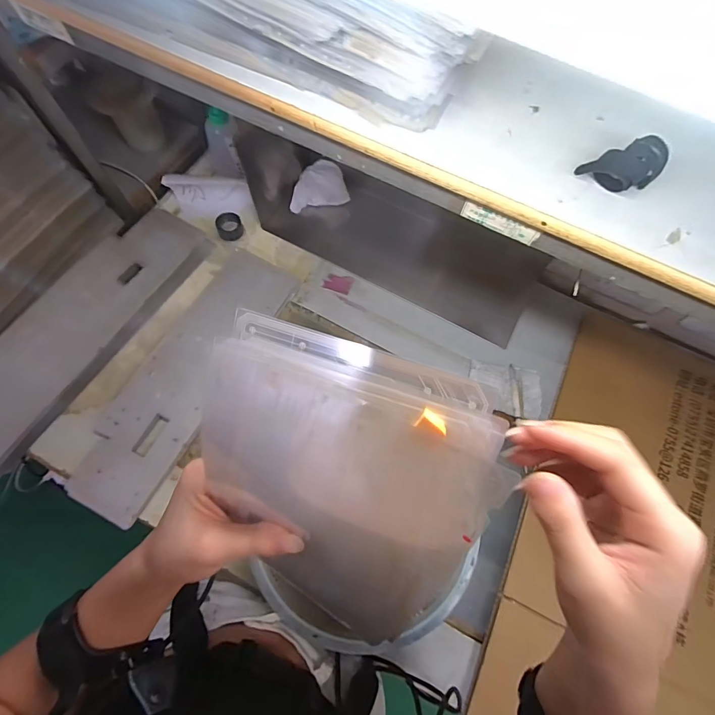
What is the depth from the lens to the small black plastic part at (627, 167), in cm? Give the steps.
Opposite edges: (575, 175), (663, 140)
Physical span across the line of sight: about 6.5 cm
Span in the image = sqrt((663 - 575)^2 + (175 - 140)^2) = 95 px
Focal length: about 390 px
Depth = focal length * physical span / span in the image = 390 * 6.5 / 95 = 26.7 cm
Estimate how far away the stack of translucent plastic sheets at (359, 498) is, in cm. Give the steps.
Opposite edges: (210, 358), (485, 528)
Physical span across the line of sight: about 15.5 cm
Span in the image = sqrt((485 - 210)^2 + (528 - 358)^2) = 323 px
Depth = focal length * physical span / span in the image = 390 * 15.5 / 323 = 18.7 cm
